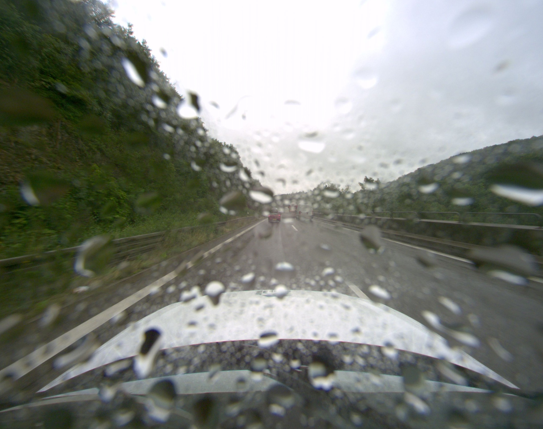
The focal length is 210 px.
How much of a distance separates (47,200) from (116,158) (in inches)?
248

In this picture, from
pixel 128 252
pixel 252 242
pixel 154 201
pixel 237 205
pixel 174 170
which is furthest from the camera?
pixel 237 205

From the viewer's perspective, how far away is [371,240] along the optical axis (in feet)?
32.9

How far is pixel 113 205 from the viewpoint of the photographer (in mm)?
10618

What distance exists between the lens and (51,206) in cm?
735

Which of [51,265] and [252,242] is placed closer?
[51,265]

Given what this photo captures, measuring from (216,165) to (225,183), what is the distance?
4.54 meters

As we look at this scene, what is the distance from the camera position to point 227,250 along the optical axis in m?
8.43

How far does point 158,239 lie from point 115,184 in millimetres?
5853

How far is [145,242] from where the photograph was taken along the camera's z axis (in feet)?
21.4

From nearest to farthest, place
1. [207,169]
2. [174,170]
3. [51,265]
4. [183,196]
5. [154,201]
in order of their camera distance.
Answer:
[51,265] < [154,201] < [183,196] < [174,170] < [207,169]

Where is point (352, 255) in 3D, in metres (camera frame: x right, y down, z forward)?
(2.65, 1.32, 7.09)

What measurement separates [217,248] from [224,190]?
3047 centimetres

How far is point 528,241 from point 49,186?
647 inches

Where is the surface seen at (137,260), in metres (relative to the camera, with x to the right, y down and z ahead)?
(-3.70, 1.24, 5.93)

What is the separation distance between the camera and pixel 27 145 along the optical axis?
8701 mm

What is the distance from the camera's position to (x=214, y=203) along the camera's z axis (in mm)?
24581

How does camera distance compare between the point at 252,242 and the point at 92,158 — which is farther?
the point at 92,158

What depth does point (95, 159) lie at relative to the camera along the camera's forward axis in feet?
38.8

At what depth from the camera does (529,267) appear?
5245mm

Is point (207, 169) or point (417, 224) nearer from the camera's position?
point (417, 224)

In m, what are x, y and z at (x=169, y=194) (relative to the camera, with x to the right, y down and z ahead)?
(-7.66, -1.48, 15.89)

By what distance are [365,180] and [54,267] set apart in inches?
1596
